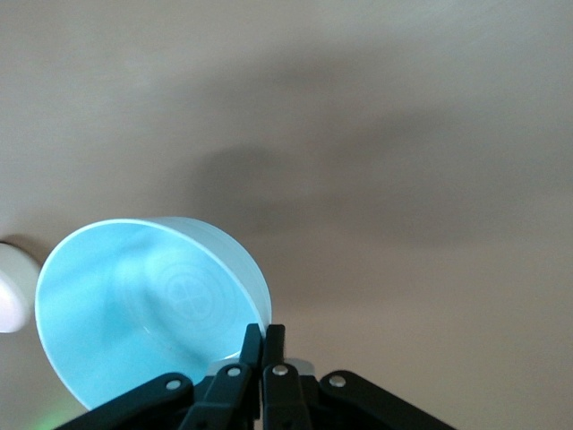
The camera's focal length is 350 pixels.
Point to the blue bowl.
x=148, y=305
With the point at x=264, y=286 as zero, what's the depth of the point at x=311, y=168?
14.7 cm
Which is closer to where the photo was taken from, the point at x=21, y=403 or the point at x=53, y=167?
The point at x=53, y=167
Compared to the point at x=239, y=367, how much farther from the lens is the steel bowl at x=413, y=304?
I'd need a view that shows the steel bowl, and this one doesn't.
